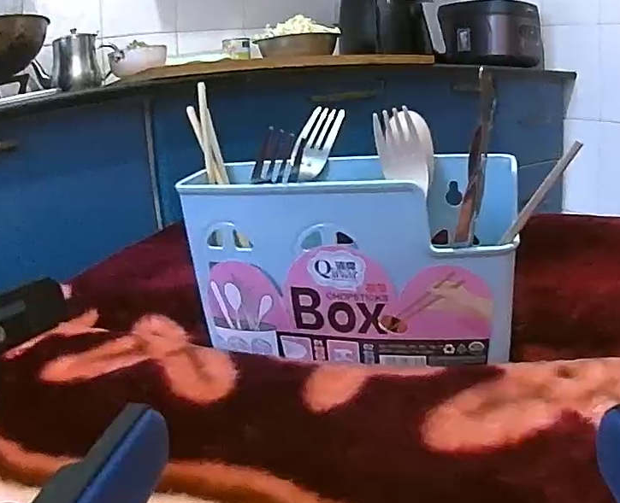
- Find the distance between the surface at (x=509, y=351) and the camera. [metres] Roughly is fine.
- About 0.28 m.
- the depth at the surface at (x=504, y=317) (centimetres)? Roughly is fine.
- About 27 cm.
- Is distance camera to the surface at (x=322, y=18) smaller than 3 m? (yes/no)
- Yes.
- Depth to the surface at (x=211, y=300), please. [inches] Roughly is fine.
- About 12 in.
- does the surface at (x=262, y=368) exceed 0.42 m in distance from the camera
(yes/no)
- No.
